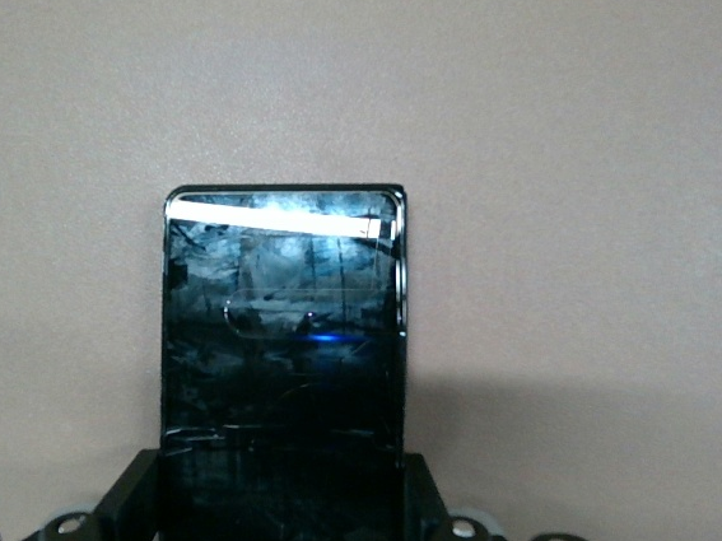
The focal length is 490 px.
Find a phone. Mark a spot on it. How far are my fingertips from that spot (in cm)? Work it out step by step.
Where the fingertips would meet: at (285, 472), depth ≈ 16.4 cm
Phone: at (284, 290), depth ≈ 14.2 cm
Forward = object depth − fingertip depth = 14.2 − 16.4 = -2.2 cm
Right of the fingertips ≈ 0.1 cm
Down from the fingertips ≈ -6.0 cm
Straight-line distance = √(forward² + right² + down²) = √((-2.2)² + 0.1² + (-6.0)²) = 6.4 cm
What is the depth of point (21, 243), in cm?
15.8
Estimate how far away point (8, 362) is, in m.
0.158
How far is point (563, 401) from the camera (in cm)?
15.0
